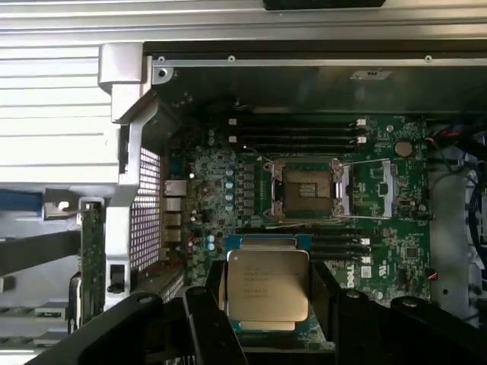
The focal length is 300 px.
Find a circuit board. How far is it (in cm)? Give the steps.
Pixel: (230, 197)
Opposite edges: (182, 210), (428, 210)
Size in pixels = 428 - 182 = 246 px
Real size ≈ 28.8 cm
Depth = focal length · real size / size in pixels = 300 · 28.8 / 246 = 35.1 cm
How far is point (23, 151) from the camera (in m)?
0.39
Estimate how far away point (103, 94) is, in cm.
38.9
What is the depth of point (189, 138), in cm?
36.3
